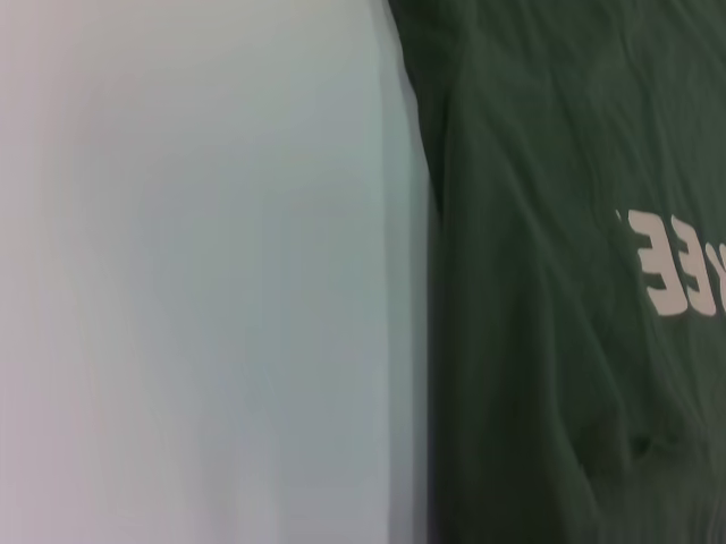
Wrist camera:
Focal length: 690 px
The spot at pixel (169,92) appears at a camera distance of 0.193 m.
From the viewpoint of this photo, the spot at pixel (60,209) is 0.164 m away.
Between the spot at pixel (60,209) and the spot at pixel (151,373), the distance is 0.044 m.
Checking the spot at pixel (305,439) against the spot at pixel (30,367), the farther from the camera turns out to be the spot at pixel (305,439).
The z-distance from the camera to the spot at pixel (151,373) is 0.165 m.
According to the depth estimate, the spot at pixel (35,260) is 0.156 m from the camera.
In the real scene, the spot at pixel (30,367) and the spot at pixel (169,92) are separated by 0.085 m, point to point.
